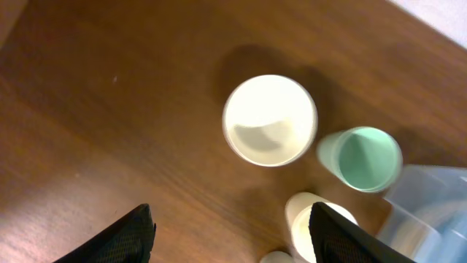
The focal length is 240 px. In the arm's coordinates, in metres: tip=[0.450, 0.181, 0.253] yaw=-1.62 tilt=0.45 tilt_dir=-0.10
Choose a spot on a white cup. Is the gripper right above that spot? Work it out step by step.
White cup: pixel (270, 117)
Going straight down, the gripper lands at: (229, 153)
Error right in the picture: about 0.061 m
Error up in the picture: about 0.055 m
Picture right, in the arm's axes = (cos(yaw), sin(yaw)) = (cos(-1.62), sin(-1.62)) = (-0.049, -0.999)
Picture up, in the arm's axes = (-sin(yaw), cos(yaw)) = (0.999, -0.049)
Move = error right * picture right + error up * picture up = 0.061 * (-0.049, -0.999) + 0.055 * (0.999, -0.049) = (0.052, -0.064) m
Goal = tip + move = (0.450, 0.181) + (0.052, -0.064) = (0.502, 0.117) m
Distance to move = sqrt(0.052^2 + (-0.064)^2) = 0.082 m
Lined up (within 0.02 m)? 0.082 >= 0.02, so no
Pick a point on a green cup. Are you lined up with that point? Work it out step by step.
Green cup: pixel (359, 152)
Going straight down, the gripper lands at: (229, 153)
Error right in the picture: about 0.188 m
Error up in the picture: about 0.005 m
Picture right, in the arm's axes = (cos(yaw), sin(yaw)) = (cos(-1.62), sin(-1.62)) = (-0.049, -0.999)
Picture up, in the arm's axes = (-sin(yaw), cos(yaw)) = (0.999, -0.049)
Move = error right * picture right + error up * picture up = 0.188 * (-0.049, -0.999) + 0.005 * (0.999, -0.049) = (-0.004, -0.188) m
Goal = tip + move = (0.450, 0.181) + (-0.004, -0.188) = (0.446, -0.007) m
Distance to move = sqrt((-0.004)^2 + (-0.188)^2) = 0.188 m
Lined up (within 0.02 m)? 0.188 >= 0.02, so no
